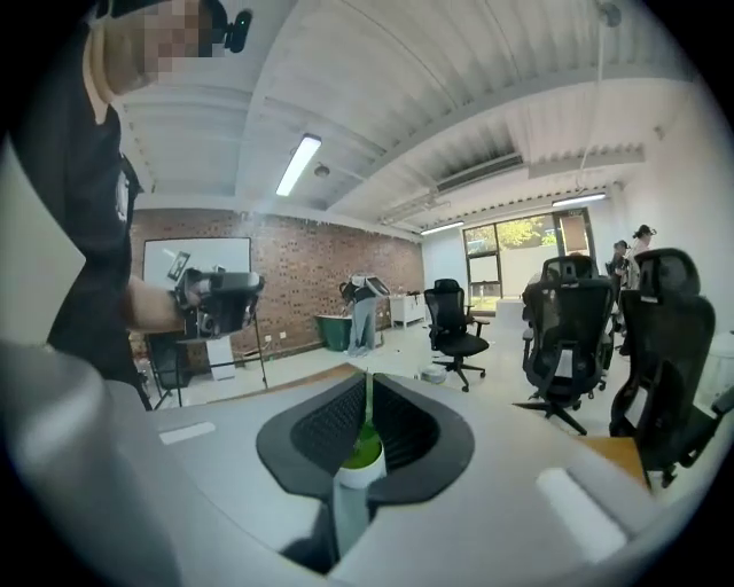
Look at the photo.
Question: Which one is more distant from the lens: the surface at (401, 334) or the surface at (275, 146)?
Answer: the surface at (401, 334)

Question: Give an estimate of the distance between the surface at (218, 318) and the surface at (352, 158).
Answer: 2.73 meters

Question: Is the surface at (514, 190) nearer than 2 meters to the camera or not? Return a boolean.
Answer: false

